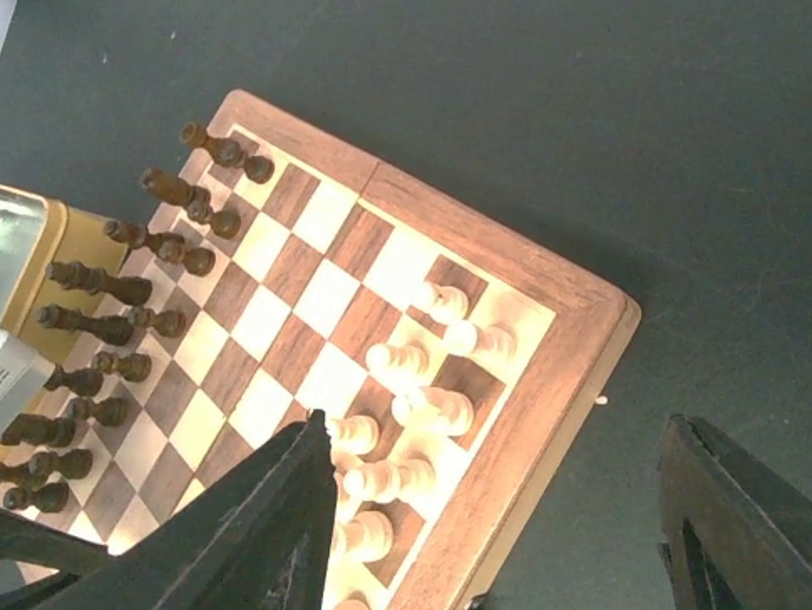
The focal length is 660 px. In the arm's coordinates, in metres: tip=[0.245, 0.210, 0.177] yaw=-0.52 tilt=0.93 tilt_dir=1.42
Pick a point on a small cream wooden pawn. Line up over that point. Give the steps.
Small cream wooden pawn: pixel (444, 302)
Where the gripper would land: (702, 480)
Error right in the image ≈ -0.086 m
Error up in the image ≈ 0.068 m
Image right, in the arm's axes = (cos(yaw), sin(yaw)) = (cos(-0.52), sin(-0.52)) = (0.868, -0.497)
Image up, in the arm's axes = (-sin(yaw), cos(yaw)) = (0.497, 0.868)
Move = error right × image right + error up × image up = -0.086 × (0.868, -0.497) + 0.068 × (0.497, 0.868) = (-0.041, 0.102) m
Goal = tip + move = (0.245, 0.210) + (-0.041, 0.102) = (0.204, 0.312) m
Distance to move = √((-0.041)² + 0.102²) = 0.110 m
Lined up before the move (within 0.02 m)? 0.110 ≥ 0.02, so no
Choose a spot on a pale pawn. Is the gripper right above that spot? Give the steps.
Pale pawn: pixel (367, 537)
Where the gripper would land: (702, 480)
Error right in the image ≈ -0.120 m
Error up in the image ≈ -0.019 m
Image right, in the arm's axes = (cos(yaw), sin(yaw)) = (cos(-0.52), sin(-0.52)) = (0.868, -0.497)
Image up, in the arm's axes = (-sin(yaw), cos(yaw)) = (0.497, 0.868)
Move = error right × image right + error up × image up = -0.120 × (0.868, -0.497) + (-0.019) × (0.497, 0.868) = (-0.114, 0.043) m
Goal = tip + move = (0.245, 0.210) + (-0.114, 0.043) = (0.131, 0.253) m
Distance to move = √((-0.114)² + 0.043²) = 0.122 m
Lined up (within 0.02 m)? 0.122 ≥ 0.02, so no
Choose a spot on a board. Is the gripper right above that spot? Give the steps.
Board: pixel (310, 285)
Where the gripper would land: (702, 480)
Error right in the image ≈ -0.169 m
Error up in the image ≈ 0.091 m
Image right, in the arm's axes = (cos(yaw), sin(yaw)) = (cos(-0.52), sin(-0.52)) = (0.868, -0.497)
Image up, in the arm's axes = (-sin(yaw), cos(yaw)) = (0.497, 0.868)
Move = error right × image right + error up × image up = -0.169 × (0.868, -0.497) + 0.091 × (0.497, 0.868) = (-0.101, 0.163) m
Goal = tip + move = (0.245, 0.210) + (-0.101, 0.163) = (0.144, 0.373) m
Distance to move = √((-0.101)² + 0.163²) = 0.192 m
Lined up (within 0.02 m)? 0.192 ≥ 0.02, so no
